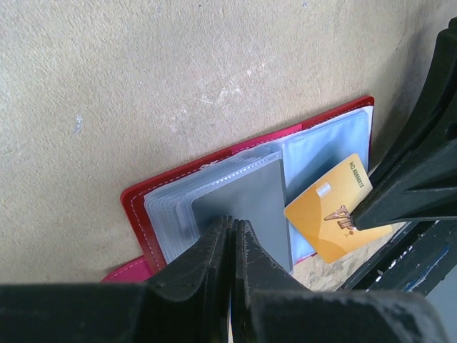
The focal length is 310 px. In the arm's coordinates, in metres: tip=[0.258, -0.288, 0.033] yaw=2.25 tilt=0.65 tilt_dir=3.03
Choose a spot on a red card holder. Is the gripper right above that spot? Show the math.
Red card holder: at (132, 196)
Spot straight below the gripper: (213, 202)
Offset right in the image ≈ -0.042 m
Offset up in the image ≈ 0.015 m
Image right, in the arm's axes = (cos(yaw), sin(yaw)) = (cos(2.25), sin(2.25)) = (-0.628, 0.778)
Image up, in the arm's axes = (-sin(yaw), cos(yaw)) = (-0.778, -0.628)
Move = offset right × image right + offset up × image up = -0.042 × (-0.628, 0.778) + 0.015 × (-0.778, -0.628) = (0.015, -0.042) m
New position = tip + move = (0.258, -0.288) + (0.015, -0.042) = (0.273, -0.330) m
Length of the move = √(0.015² + (-0.042)²) = 0.045 m
Lined up (within 0.02 m)? 0.045 ≥ 0.02, so no
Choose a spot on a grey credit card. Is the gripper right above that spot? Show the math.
Grey credit card: at (248, 199)
Spot straight below the gripper: (213, 202)
Offset right in the image ≈ 0.012 m
Offset up in the image ≈ 0.006 m
Image right, in the arm's axes = (cos(yaw), sin(yaw)) = (cos(2.25), sin(2.25)) = (-0.628, 0.778)
Image up, in the arm's axes = (-sin(yaw), cos(yaw)) = (-0.778, -0.628)
Move = offset right × image right + offset up × image up = 0.012 × (-0.628, 0.778) + 0.006 × (-0.778, -0.628) = (-0.012, 0.006) m
New position = tip + move = (0.258, -0.288) + (-0.012, 0.006) = (0.246, -0.282) m
Length of the move = √((-0.012)² + 0.006²) = 0.013 m
Lined up (within 0.02 m)? 0.013 < 0.02, so yes
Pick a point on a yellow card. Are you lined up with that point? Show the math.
Yellow card: at (319, 210)
Spot straight below the gripper: (213, 202)
Offset right in the image ≈ 0.063 m
Offset up in the image ≈ -0.015 m
Image right, in the arm's axes = (cos(yaw), sin(yaw)) = (cos(2.25), sin(2.25)) = (-0.628, 0.778)
Image up, in the arm's axes = (-sin(yaw), cos(yaw)) = (-0.778, -0.628)
Move = offset right × image right + offset up × image up = 0.063 × (-0.628, 0.778) + (-0.015) × (-0.778, -0.628) = (-0.028, 0.058) m
New position = tip + move = (0.258, -0.288) + (-0.028, 0.058) = (0.230, -0.230) m
Length of the move = √((-0.028)² + 0.058²) = 0.064 m
Lined up (within 0.02 m)? 0.064 ≥ 0.02, so no
